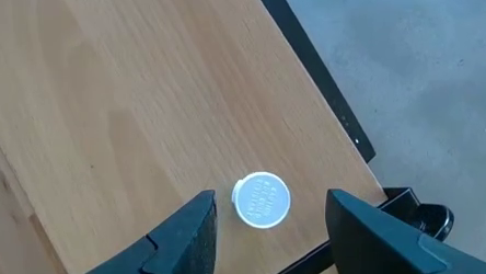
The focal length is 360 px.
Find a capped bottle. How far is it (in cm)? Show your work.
Pixel: (261, 200)
Edges: (249, 174), (274, 225)
Size in pixels = √((274 − 249)² + (225 − 174)²) = 57 px
Actual size ≈ 2.6 cm
Distance from the camera = focal length × actual size ÷ size in pixels = 360 × 2.6 ÷ 57 = 16.4 cm
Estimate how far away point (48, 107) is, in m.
0.226
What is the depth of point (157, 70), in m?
0.234
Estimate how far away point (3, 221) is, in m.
0.350
